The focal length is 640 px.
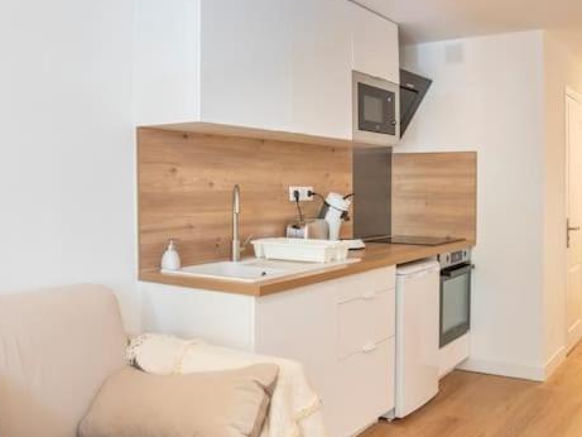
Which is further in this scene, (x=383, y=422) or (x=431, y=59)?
(x=431, y=59)

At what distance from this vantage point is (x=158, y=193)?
2.89 metres

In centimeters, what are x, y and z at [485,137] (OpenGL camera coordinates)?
(135, 57, -434)

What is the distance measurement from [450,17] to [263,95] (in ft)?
5.17

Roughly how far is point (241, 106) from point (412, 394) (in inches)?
74.6

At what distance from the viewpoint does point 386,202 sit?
15.5ft

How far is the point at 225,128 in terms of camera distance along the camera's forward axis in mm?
2823

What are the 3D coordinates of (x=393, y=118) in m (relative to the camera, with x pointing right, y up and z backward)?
(0.65, 0.64, -3.96)

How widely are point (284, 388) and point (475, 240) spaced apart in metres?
2.72

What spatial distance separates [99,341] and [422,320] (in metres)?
1.97

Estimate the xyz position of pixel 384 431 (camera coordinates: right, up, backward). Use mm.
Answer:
(499, -1114, -3390)

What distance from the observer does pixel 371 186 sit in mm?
4535

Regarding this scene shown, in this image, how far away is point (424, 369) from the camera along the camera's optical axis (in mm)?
3723

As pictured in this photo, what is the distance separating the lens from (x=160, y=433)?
198 cm

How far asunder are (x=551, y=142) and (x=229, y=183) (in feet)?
7.71

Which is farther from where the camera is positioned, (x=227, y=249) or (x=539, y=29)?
(x=539, y=29)

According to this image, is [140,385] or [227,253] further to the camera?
[227,253]

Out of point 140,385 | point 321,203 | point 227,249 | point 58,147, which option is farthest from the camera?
point 321,203

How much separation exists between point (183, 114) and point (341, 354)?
4.30 ft

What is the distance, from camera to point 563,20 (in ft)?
12.5

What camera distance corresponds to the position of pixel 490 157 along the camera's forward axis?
4.33 metres

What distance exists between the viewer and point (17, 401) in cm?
204

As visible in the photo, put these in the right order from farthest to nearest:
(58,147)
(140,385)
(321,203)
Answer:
(321,203)
(58,147)
(140,385)
